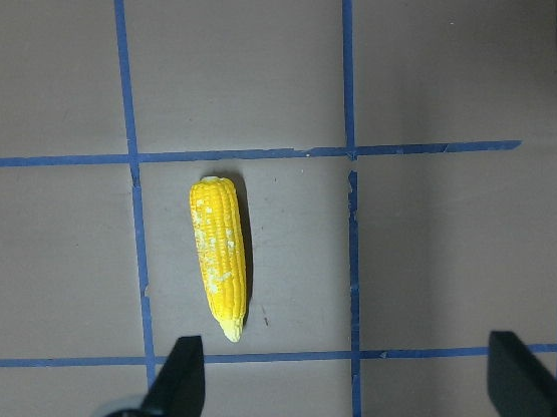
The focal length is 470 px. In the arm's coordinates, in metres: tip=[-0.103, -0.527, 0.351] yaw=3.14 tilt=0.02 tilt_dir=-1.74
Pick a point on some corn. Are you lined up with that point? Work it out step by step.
Corn: at (213, 195)
Where the gripper would land: (318, 199)
Gap right in the image ≈ -0.108 m
Gap up in the image ≈ 0.012 m
Image right, in the arm's axes = (cos(yaw), sin(yaw)) = (cos(3.14), sin(3.14)) = (-1.000, 0.002)
Image up, in the arm's axes = (-sin(yaw), cos(yaw)) = (-0.002, -1.000)
Move = gap right × image right + gap up × image up = -0.108 × (-1.000, 0.002) + 0.012 × (-0.002, -1.000) = (0.108, -0.012) m
Target = tip + move = (-0.103, -0.527) + (0.108, -0.012) = (0.005, -0.539) m
Length of the move = √(0.108² + (-0.012)²) = 0.109 m
Lined up (within 0.02 m)? 0.109 ≥ 0.02, so no
